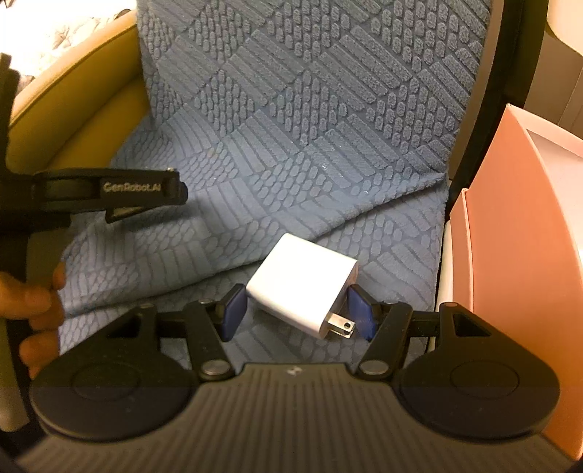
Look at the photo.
(1) Using depth, how far is the point at column 451, row 170 from the tall pink cardboard box located at column 517, row 255? Use cm. Number only.
Solution: 15.4
(2) Need the closer of the point at column 451, row 170 and the tall pink cardboard box located at column 517, row 255 to the camera.
Solution: tall pink cardboard box located at column 517, row 255
(3) how far away is the point at column 304, row 102 from the camera in this shot
Use cm. Number only.
Solution: 23.0
(4) does the point at column 411, row 181 sit closer to the lens than the point at column 343, row 306 does
Return a boolean.
Solution: False
